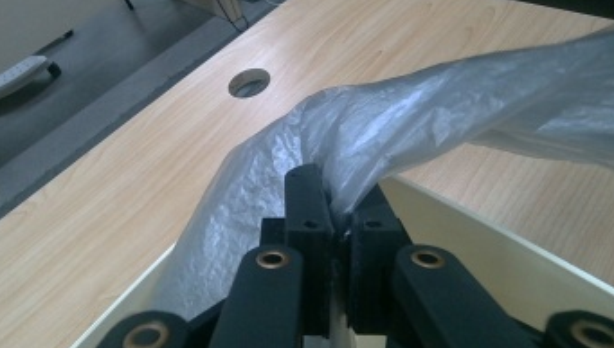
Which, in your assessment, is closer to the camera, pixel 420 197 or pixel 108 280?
pixel 420 197

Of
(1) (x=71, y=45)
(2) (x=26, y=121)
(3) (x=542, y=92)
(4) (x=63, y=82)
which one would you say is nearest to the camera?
(3) (x=542, y=92)

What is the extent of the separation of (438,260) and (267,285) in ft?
0.102

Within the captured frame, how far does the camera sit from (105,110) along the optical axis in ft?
4.810

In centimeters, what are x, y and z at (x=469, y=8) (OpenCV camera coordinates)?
(17.8, -18.3, 44.0)

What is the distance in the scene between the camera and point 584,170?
298 millimetres

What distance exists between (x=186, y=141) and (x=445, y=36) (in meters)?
0.293

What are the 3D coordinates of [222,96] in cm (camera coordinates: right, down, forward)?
(-9.6, -8.7, 43.5)

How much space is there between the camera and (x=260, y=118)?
1.312 ft

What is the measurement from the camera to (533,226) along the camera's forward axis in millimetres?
279

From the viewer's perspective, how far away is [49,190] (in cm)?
39.7

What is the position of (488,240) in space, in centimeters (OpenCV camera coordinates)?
(6.2, 2.3, 13.7)

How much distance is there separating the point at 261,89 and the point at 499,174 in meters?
0.249

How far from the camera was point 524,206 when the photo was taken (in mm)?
289

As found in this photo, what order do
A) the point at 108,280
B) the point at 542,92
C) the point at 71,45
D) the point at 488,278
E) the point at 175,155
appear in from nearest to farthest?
the point at 542,92
the point at 488,278
the point at 108,280
the point at 175,155
the point at 71,45

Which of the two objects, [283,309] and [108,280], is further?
[108,280]

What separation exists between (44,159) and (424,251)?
1626mm

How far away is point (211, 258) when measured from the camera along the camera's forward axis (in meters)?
0.121

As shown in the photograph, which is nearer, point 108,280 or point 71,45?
point 108,280

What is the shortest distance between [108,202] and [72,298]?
94mm

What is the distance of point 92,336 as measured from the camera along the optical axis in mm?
127

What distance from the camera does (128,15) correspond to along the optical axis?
190.0 cm

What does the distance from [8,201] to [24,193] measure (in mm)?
60
